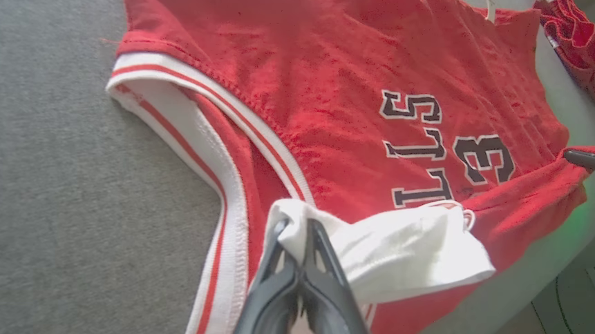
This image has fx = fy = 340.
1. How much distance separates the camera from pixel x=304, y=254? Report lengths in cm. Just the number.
8.7
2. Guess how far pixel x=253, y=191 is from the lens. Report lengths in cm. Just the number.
15.1
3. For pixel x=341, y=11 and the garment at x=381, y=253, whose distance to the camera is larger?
pixel x=341, y=11
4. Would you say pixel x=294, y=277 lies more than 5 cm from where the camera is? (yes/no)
Yes
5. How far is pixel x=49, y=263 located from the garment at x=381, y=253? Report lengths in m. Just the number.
0.122
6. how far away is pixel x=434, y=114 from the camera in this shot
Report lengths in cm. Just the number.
25.6
